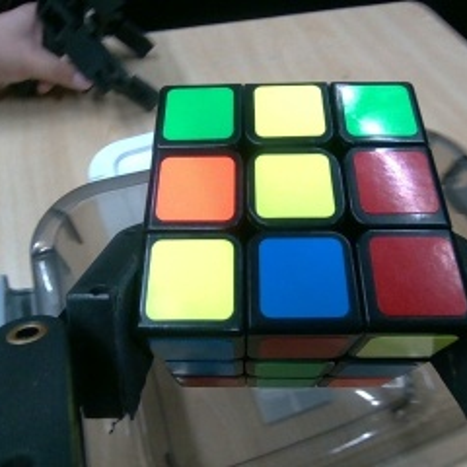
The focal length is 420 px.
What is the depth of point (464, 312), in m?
0.070
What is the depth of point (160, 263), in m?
0.075
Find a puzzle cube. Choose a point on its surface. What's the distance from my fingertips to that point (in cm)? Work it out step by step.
Where the fingertips would meet: at (276, 257), depth: about 11.2 cm
Puzzle cube: at (296, 209), depth: about 7.9 cm
Ahead = object depth - fingertip depth = 7.9 - 11.2 = -3.3 cm
Right of the fingertips: about 0.1 cm
Down from the fingertips: about -1.1 cm
Distance = sqrt(ahead^2 + right^2 + down^2) = sqrt((-3.3)^2 + 0.1^2 + (-1.1)^2) = 3.5 cm
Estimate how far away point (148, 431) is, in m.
0.265
